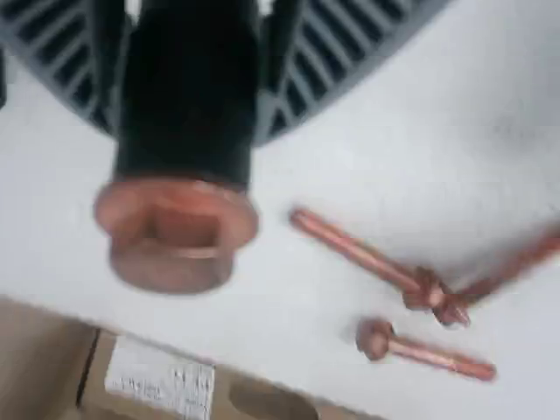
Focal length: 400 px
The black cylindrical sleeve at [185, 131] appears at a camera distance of 0.093 m.
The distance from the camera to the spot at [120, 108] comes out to 0.103 m.
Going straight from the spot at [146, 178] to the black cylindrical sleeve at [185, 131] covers 0.014 m.
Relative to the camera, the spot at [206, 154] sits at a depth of 0.092 m.
